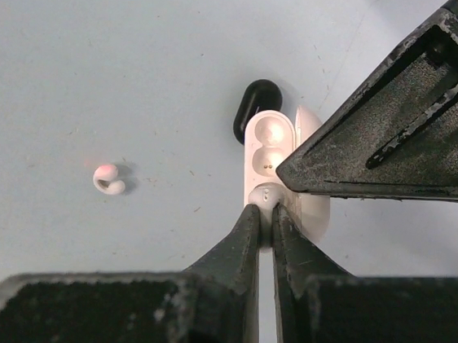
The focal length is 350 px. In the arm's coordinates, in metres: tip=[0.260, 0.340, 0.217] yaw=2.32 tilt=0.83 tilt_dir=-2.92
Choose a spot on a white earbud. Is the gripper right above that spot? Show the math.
White earbud: at (267, 194)
Spot straight below the gripper: (161, 153)
Offset right in the picture ≈ -0.002 m
Offset up in the picture ≈ 0.010 m (as if seen from straight overhead; perspective puts the point's pixel below the landing spot)
Picture right, in the arm's axes = (cos(yaw), sin(yaw)) = (cos(2.32), sin(2.32)) = (-0.681, 0.732)
Picture up, in the arm's axes = (-sin(yaw), cos(yaw)) = (-0.732, -0.681)
Move = offset right · picture right + offset up · picture up = -0.002 · (-0.681, 0.732) + 0.010 · (-0.732, -0.681) = (-0.006, -0.008) m
New position = tip + move = (0.260, 0.340) + (-0.006, -0.008) = (0.254, 0.332) m
Length of the move = √((-0.006)² + (-0.008)²) = 0.010 m
Lined up (within 0.02 m)? 0.010 < 0.02, so yes
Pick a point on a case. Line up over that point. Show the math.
Case: at (268, 150)
Spot straight below the gripper: (161, 153)
Offset right in the picture ≈ 0.009 m
Offset up in the picture ≈ 0.024 m
Picture right, in the arm's axes = (cos(yaw), sin(yaw)) = (cos(2.32), sin(2.32)) = (-0.681, 0.732)
Picture up, in the arm's axes = (-sin(yaw), cos(yaw)) = (-0.732, -0.681)
Move = offset right · picture right + offset up · picture up = 0.009 · (-0.681, 0.732) + 0.024 · (-0.732, -0.681) = (-0.024, -0.010) m
New position = tip + move = (0.260, 0.340) + (-0.024, -0.010) = (0.236, 0.330) m
Length of the move = √((-0.024)² + (-0.010)²) = 0.026 m
Lined up already (within 0.02 m)? 0.026 ≥ 0.02, so no
